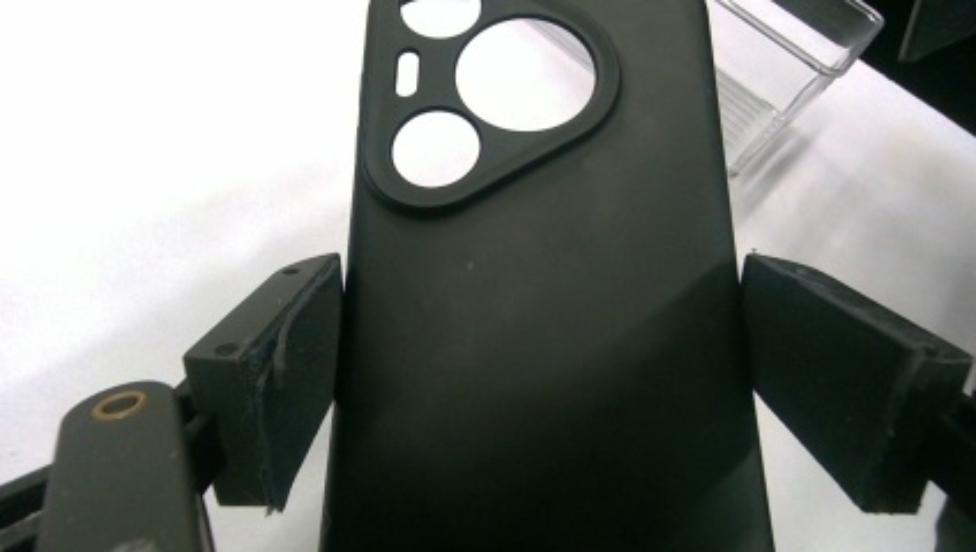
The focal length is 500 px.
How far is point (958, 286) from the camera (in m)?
0.29
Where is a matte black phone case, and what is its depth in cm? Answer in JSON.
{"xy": [544, 424], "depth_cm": 8.8}
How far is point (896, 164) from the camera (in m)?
0.34
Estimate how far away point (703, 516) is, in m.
0.08
